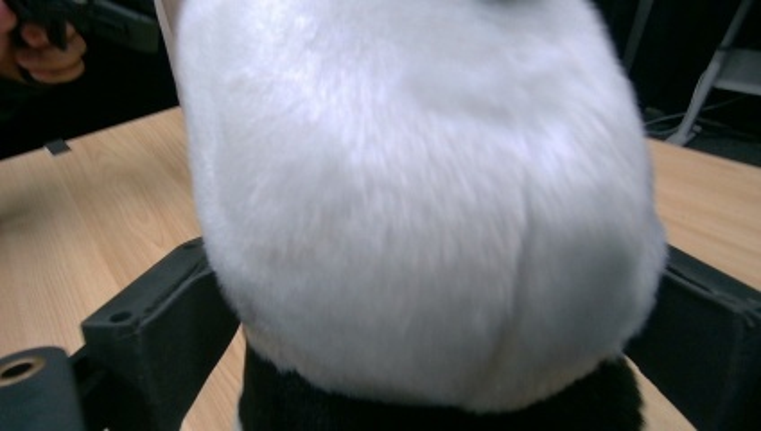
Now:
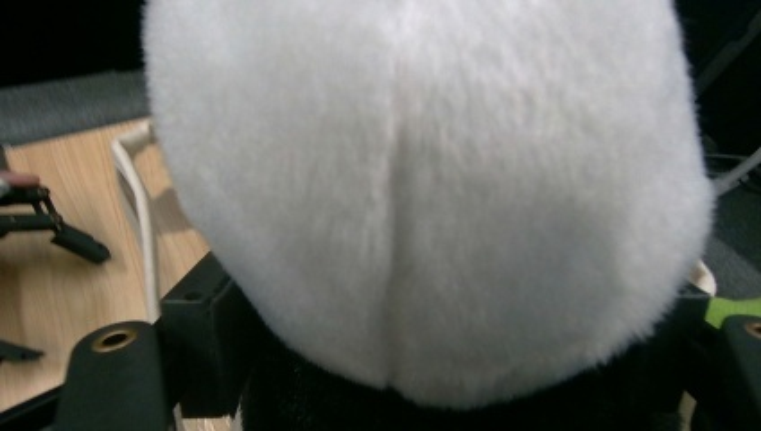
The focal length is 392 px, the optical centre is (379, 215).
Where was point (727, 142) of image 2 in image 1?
[668, 105]
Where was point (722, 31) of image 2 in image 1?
[620, 24]
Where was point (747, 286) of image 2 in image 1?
hidden
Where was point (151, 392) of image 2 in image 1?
on the gripper
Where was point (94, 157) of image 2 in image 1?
[126, 132]
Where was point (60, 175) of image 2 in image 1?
[104, 144]
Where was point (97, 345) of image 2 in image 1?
on the gripper
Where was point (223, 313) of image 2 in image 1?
on the gripper
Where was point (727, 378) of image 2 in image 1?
on the gripper
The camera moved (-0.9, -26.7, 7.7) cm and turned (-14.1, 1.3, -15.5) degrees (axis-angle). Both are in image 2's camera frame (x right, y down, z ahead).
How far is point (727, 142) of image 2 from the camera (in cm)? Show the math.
Same point in image 1: (668, 105)
Lens distortion: small
Corrected for the turn = (668, 105) rotated by (14.1, -1.3, 15.5) degrees = (710, 85)
Disparity in y = 85 - 142 = -57 px
Pixels from centre = 85 - 215 = -130 px
Depth = (focal length * move down - pixels from centre * move ahead) / disparity = (392 * (-26.7) - (-130) * 7.7) / (-57) = (-10466.4 - (-1001)) / (-57) = -9465.4 / (-57) = 166.1 cm
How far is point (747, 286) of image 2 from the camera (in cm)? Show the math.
Same point in image 1: hidden, so can't triangulate
Estimated depth ≈ 131.5 cm
